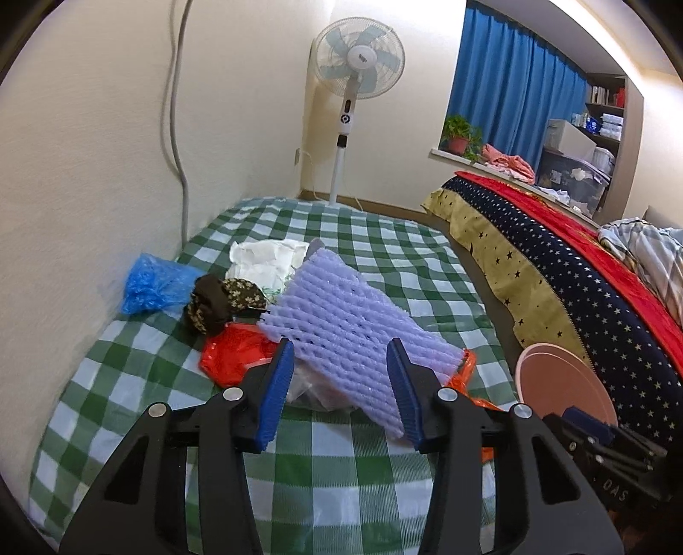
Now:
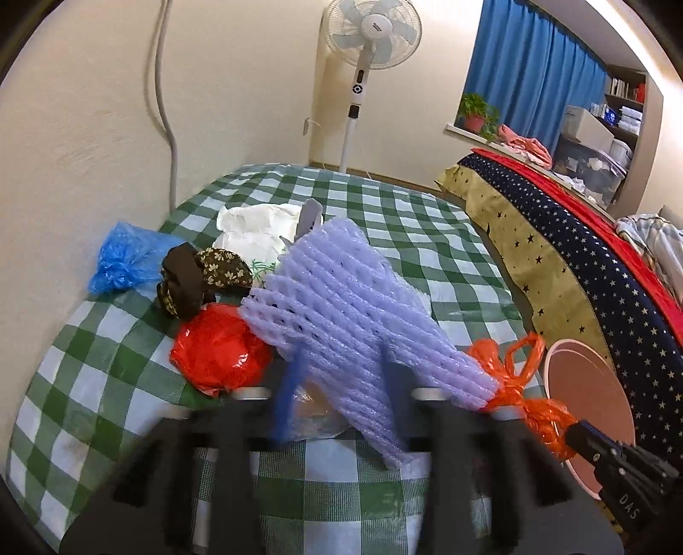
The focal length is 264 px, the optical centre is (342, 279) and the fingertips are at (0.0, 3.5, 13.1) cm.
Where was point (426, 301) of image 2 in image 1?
[405, 316]
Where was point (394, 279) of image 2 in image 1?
[379, 299]
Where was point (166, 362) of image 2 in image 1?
[195, 369]
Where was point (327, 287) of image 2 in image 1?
[326, 305]
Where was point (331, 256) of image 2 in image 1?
[328, 281]
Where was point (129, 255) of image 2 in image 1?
[157, 282]
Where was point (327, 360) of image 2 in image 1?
[332, 363]
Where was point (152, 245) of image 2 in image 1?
[174, 274]
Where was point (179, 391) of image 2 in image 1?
[209, 391]
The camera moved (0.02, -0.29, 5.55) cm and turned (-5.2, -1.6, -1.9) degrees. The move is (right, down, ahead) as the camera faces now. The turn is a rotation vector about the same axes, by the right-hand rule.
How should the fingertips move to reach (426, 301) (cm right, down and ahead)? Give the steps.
In image 1: (405, 316)
Lens distortion: small
Corrected for the turn = (405, 316) rotated by (5.2, 1.6, 1.9) degrees = (411, 294)
Parallax in x = 411 - 426 = -15 px
Pixels from centre = 411 - 342 = 69 px
Depth = (focal length × move right - pixels from centre × move ahead) / parallax = (264 × 0.02 - 69 × 5.55) / (-15) = (5.28 - 382.95) / (-15) = -377.67 / (-15) = 25.2 cm
Right of the camera ≈ 8.3 cm
Down from the camera ≈ 2.2 cm
From the fingertips = (right, down, depth) - fingertips = (8.3, 2.2, 25.2) - (0.0, 3.5, 13.1) = (8.3, -1.3, 12.1) cm
Is that point where the fingertips would close? no
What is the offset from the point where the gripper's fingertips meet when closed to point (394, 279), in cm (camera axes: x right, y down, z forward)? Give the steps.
In image 1: (379, 299)
Lens distortion: small
Corrected for the turn = (379, 299) rotated by (5.2, 1.6, 1.9) degrees = (386, 276)
Parallax in x = 386 - 394 = -8 px, too small to triangulate
Depth ≈ 13.9 cm
Right of the camera = (x - centre x) × depth / focal length = (394 - 342) × 13.9 / 264 = 2.7 cm
Down from the camera = (y - centre y) × depth / focal length = (279 - 279) × 13.9 / 264 = 0.0 cm
From the fingertips = (right, down, depth) - fingertips = (2.7, 0.0, 13.9) - (0.0, 3.5, 13.1) = (2.7, -3.5, 0.8) cm
Is that point where the fingertips would close? no
